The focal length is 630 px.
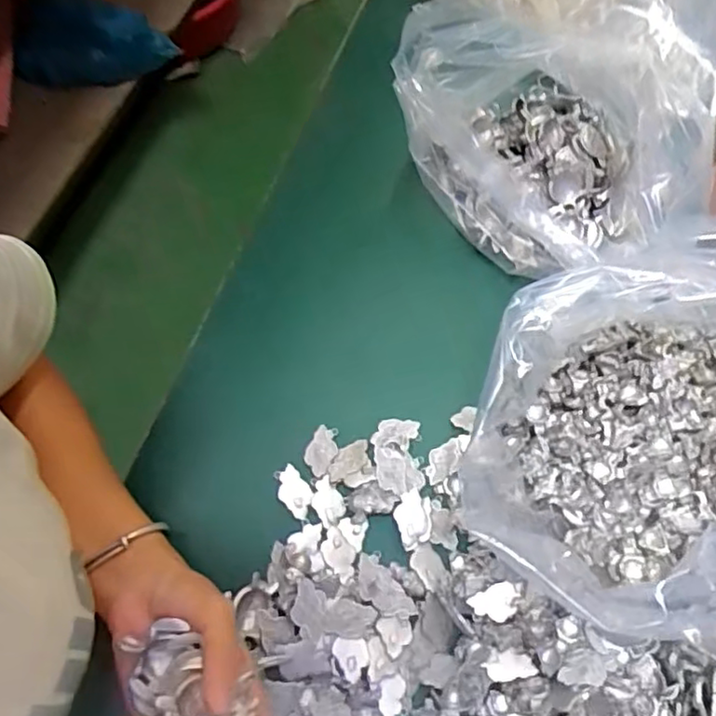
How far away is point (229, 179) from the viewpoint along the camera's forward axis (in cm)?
133.6

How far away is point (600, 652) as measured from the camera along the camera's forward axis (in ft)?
1.311

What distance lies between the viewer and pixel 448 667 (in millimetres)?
421

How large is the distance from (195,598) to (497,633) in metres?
0.199

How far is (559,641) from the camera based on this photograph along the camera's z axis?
1.305 feet

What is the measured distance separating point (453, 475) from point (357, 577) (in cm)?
10.2

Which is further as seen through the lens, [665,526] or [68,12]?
[68,12]

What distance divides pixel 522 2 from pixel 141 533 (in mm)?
553

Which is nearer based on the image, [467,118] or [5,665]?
[5,665]

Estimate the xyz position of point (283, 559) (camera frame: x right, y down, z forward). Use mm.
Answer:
(-51, 138, 436)

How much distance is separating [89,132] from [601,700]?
114.2cm

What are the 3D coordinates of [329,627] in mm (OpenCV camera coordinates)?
(-19, 175, 414)

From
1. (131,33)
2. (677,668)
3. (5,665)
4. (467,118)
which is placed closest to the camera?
(5,665)

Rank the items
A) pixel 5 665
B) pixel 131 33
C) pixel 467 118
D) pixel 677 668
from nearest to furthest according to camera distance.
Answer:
pixel 5 665
pixel 677 668
pixel 467 118
pixel 131 33

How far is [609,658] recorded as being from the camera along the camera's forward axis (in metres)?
0.398

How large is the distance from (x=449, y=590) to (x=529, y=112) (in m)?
0.414

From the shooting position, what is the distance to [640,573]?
15.06 inches

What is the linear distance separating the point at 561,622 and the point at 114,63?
116.2cm

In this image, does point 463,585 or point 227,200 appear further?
point 227,200

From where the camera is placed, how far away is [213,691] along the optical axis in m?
0.328

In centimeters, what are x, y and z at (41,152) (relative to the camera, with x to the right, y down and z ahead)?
(-58.1, -37.8, 115.0)

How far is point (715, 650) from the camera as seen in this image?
0.379m

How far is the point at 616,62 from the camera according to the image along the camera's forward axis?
593 millimetres
